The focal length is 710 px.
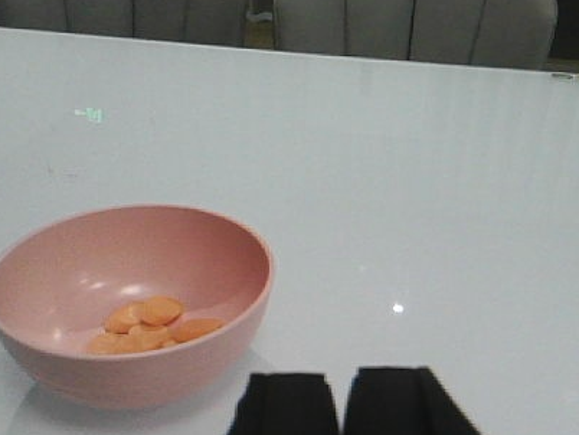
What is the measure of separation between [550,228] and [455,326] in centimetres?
15.3

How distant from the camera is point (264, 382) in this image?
113 mm

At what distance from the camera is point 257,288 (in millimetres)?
364

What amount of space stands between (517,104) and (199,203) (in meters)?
0.395

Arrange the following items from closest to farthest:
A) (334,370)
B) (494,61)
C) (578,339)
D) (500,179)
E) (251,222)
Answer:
(334,370)
(578,339)
(251,222)
(500,179)
(494,61)

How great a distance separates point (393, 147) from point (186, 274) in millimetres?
300

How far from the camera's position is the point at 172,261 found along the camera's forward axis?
1.317 ft

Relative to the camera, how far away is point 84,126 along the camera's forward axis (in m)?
0.661

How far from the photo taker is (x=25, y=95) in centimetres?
72.4

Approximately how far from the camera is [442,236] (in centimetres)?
50.1

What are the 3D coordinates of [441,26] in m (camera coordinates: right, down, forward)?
(0.274, -0.343, 1.274)

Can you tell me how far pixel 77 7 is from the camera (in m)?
1.393

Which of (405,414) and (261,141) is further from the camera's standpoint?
(261,141)

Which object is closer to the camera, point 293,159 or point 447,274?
point 447,274

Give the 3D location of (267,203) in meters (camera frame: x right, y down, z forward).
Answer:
(-0.017, -0.010, 0.538)

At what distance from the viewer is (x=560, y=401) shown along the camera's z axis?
35.7 cm

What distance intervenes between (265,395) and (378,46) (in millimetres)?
1257

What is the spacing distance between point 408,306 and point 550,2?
902 millimetres

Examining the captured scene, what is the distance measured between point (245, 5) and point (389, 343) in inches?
38.93

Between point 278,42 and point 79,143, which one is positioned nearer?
point 79,143

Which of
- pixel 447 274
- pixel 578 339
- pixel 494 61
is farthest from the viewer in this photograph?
pixel 494 61

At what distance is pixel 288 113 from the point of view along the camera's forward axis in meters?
0.709

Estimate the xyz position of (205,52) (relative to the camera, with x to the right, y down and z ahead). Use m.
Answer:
(-0.103, -0.203, 0.884)
